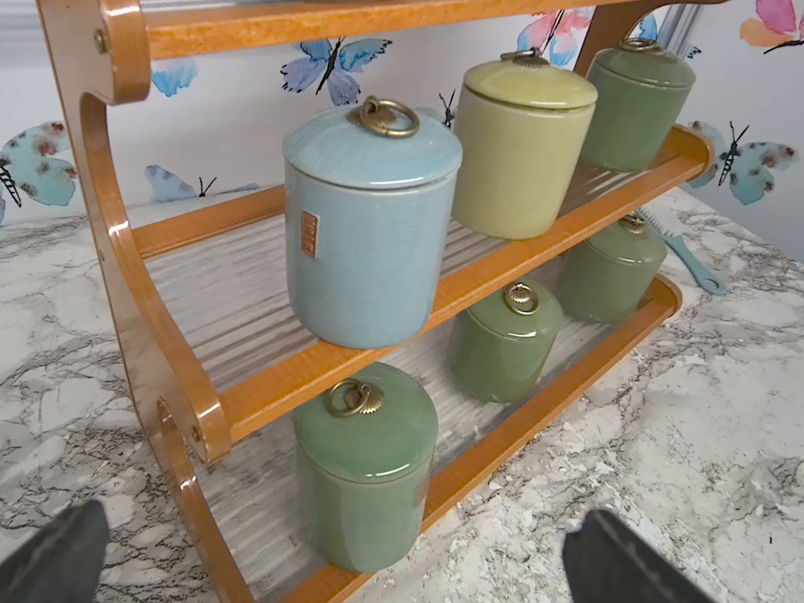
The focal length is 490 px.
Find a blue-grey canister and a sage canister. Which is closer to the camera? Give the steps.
Blue-grey canister: at (371, 156), depth ≈ 19.3 cm
Sage canister: at (366, 430), depth ≈ 25.7 cm
Comparison: 19.3 < 25.7
Closer: blue-grey canister
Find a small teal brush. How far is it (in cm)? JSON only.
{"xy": [707, 281], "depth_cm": 57.7}
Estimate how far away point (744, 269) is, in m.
0.603
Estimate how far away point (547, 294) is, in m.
0.372
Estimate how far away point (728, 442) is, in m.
0.411
